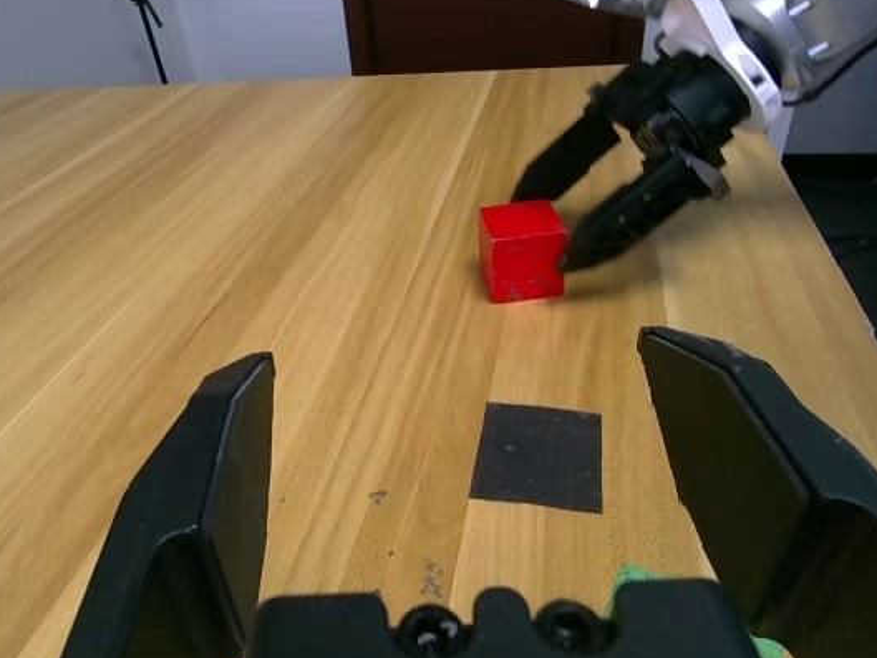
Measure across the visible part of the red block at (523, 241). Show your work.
Actual span: about 5.3 cm
Endpoints: (520, 203), (528, 299)
Apparent span = sqrt((528 - 520)^2 + (299 - 203)^2) = 96 px
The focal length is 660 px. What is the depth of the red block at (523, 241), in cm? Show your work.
Distance = focal length * actual span / apparent span = 660 * 5.3 / 96 = 36.4 cm
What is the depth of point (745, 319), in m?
0.324
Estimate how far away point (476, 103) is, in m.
0.631
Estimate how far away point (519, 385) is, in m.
0.303
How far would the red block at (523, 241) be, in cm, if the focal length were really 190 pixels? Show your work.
Distance = focal length * actual span / apparent span = 190 * 5.3 / 96 = 10.5 cm
